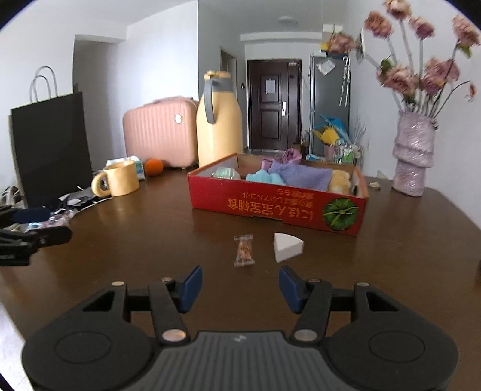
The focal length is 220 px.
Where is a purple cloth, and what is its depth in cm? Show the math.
Position in the image: (304, 177)
Endpoints: (268, 171), (330, 180)
Apparent size = √((330 - 268)² + (180 - 171)²) = 63 px
Real size ≈ 13.4 cm
Distance from the camera = focal length · real size / apparent size = 220 · 13.4 / 63 = 46.8 cm
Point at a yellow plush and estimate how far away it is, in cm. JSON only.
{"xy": [339, 185], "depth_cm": 43.3}
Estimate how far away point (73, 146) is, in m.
0.51
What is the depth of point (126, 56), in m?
2.54
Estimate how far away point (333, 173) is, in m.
0.46
